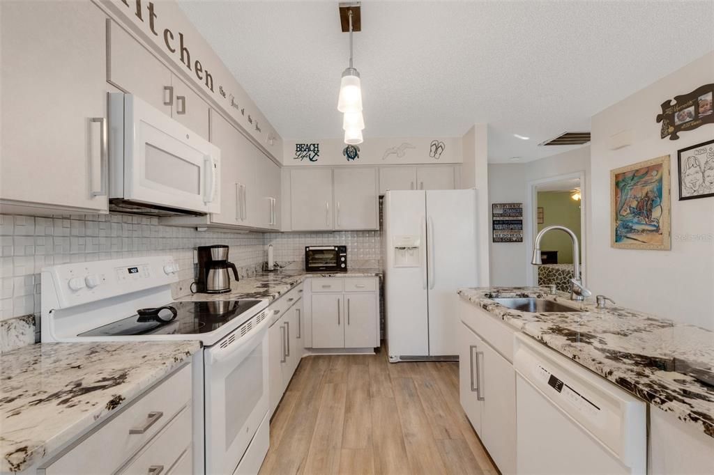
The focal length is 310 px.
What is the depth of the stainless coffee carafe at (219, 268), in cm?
220.1
